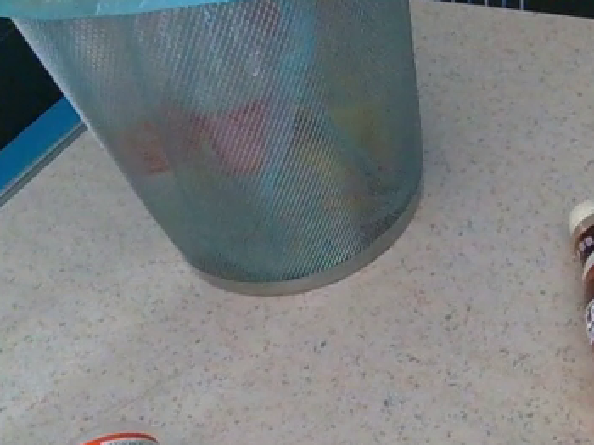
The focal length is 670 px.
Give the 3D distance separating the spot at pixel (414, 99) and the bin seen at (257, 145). The distance is about 14.0 cm.
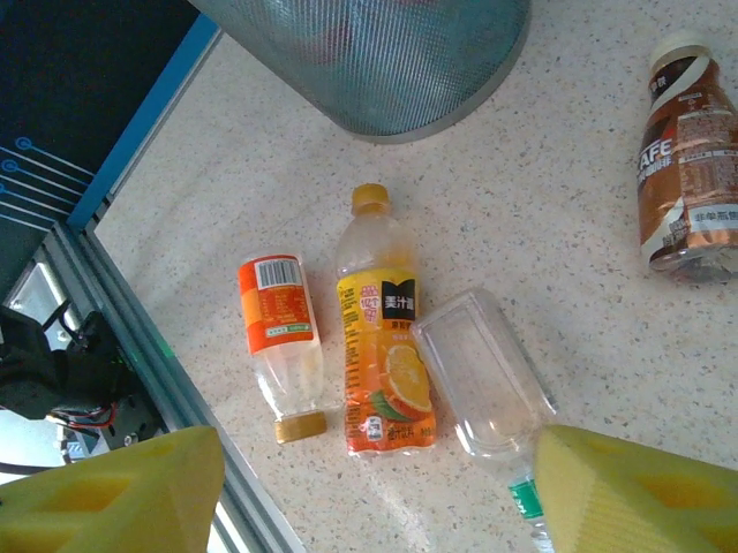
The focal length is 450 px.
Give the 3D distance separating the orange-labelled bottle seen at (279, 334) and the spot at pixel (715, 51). The distance is about 36.8 cm.
